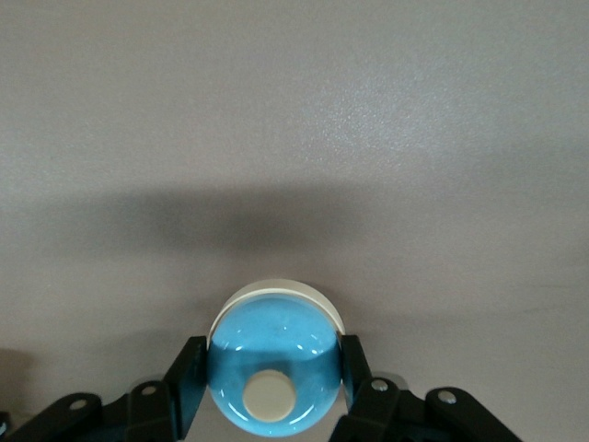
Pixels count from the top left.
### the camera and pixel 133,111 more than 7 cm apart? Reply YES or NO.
YES

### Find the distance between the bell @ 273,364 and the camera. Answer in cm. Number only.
13.7

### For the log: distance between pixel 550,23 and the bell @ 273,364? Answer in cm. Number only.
17.5

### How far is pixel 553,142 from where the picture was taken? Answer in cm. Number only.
14.9

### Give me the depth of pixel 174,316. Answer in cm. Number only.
16.8

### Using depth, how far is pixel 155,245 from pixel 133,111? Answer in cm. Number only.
6.0

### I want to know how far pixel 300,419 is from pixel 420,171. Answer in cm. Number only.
11.3

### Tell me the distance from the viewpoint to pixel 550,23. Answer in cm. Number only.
14.3

